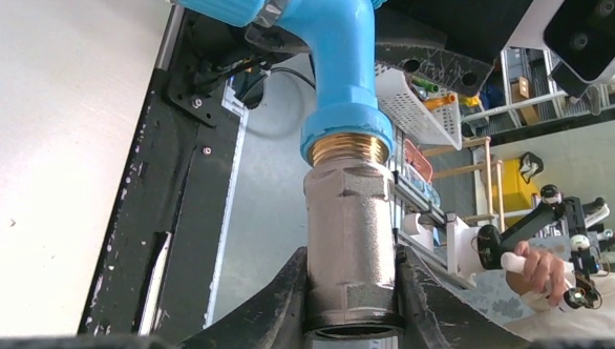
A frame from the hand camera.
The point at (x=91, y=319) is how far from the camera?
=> about 39 centimetres
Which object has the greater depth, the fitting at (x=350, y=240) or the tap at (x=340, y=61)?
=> the tap
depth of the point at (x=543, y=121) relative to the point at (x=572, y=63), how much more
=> about 390 centimetres
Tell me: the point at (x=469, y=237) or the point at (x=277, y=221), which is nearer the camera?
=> the point at (x=277, y=221)
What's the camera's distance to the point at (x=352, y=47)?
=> about 14 centimetres
